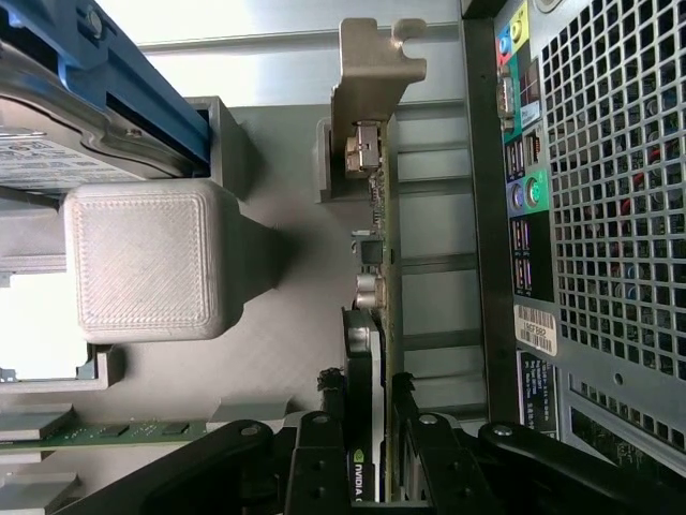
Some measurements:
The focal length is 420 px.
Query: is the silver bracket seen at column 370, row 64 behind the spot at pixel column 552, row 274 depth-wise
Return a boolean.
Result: false
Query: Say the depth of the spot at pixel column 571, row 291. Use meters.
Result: 0.153 meters
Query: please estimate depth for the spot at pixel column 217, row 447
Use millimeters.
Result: 92 millimeters
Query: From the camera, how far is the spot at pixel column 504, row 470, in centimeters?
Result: 9.6 centimeters
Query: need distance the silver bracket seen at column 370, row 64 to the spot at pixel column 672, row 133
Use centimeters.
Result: 7.8 centimeters
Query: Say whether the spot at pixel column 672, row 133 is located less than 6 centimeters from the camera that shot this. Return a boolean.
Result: false
